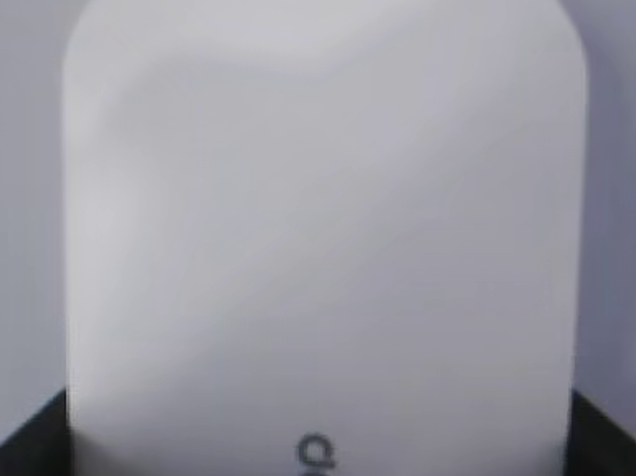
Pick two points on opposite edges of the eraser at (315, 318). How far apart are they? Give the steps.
Physical size ≈ 5.9 cm
Edges: (66, 318), (575, 318)
Size in pixels = 575 - 66 = 509 px
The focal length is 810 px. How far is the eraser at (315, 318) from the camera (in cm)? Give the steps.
Distance from the camera = focal length * physical size / size in pixels = 810 * 5.9 / 509 = 9.4 cm
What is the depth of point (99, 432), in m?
0.096
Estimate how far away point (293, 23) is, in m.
0.090
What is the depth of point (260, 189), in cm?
9.1
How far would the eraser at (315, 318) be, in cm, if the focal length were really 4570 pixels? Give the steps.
Distance from the camera = focal length * physical size / size in pixels = 4570 * 5.9 / 509 = 53.0 cm
